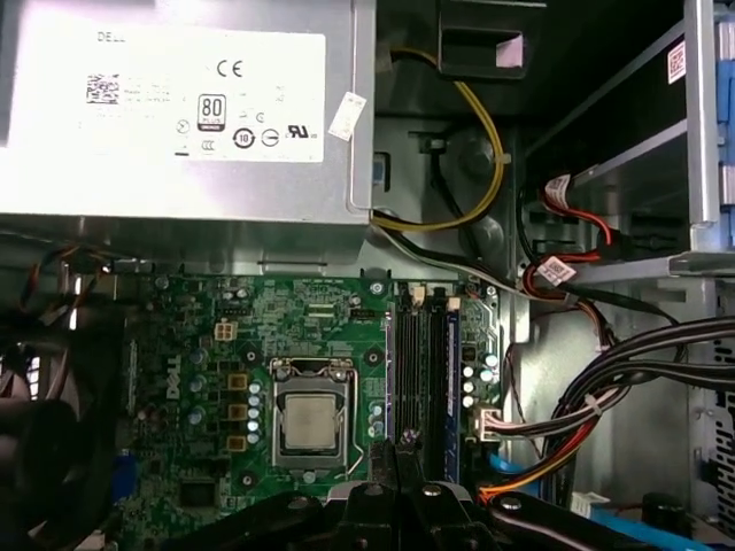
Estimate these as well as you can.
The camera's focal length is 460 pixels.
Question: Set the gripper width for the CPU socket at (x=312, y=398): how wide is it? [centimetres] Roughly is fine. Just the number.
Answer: 5

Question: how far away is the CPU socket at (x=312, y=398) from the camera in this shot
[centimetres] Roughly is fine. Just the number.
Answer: 27

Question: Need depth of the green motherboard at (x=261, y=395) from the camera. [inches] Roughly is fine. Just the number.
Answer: 11

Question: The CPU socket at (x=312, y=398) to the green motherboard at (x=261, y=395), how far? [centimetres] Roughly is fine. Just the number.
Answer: 3

